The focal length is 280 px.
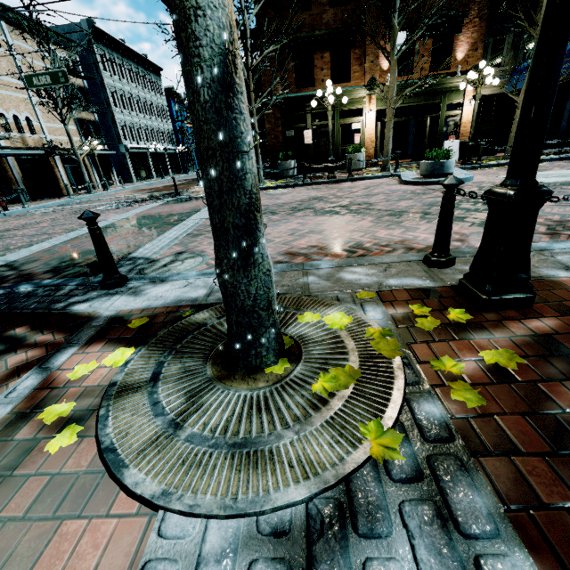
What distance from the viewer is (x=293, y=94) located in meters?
14.6

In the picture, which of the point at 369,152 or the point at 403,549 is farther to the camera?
the point at 369,152

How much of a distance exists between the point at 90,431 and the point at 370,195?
8.53 meters

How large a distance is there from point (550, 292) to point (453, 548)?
2.33 meters

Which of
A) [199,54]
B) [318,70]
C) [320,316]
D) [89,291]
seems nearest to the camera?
[199,54]

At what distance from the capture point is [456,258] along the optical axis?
123 inches

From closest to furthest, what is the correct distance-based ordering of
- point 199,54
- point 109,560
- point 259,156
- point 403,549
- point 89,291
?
point 403,549 → point 109,560 → point 199,54 → point 89,291 → point 259,156

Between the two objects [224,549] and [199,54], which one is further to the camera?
[199,54]

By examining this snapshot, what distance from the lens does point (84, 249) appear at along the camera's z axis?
18.9 ft

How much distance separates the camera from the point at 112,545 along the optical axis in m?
1.06

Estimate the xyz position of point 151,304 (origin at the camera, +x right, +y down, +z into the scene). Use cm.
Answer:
(-133, 19, 284)

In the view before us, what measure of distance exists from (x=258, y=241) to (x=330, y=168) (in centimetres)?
1212

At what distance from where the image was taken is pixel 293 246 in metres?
4.62

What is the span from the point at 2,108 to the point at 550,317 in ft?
93.4

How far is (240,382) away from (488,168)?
46.6 ft

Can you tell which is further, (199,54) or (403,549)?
(199,54)

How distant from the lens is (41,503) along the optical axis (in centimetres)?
123

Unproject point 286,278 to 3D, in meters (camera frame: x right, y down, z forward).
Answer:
(0.01, -0.07, 3.10)

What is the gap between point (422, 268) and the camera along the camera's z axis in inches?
117

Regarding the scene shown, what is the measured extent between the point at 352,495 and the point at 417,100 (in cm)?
1855

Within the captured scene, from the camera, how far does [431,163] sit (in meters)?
9.21

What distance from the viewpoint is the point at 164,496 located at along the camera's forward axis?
3.81 ft

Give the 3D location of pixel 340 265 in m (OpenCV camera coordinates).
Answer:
(0.63, -0.22, 3.24)
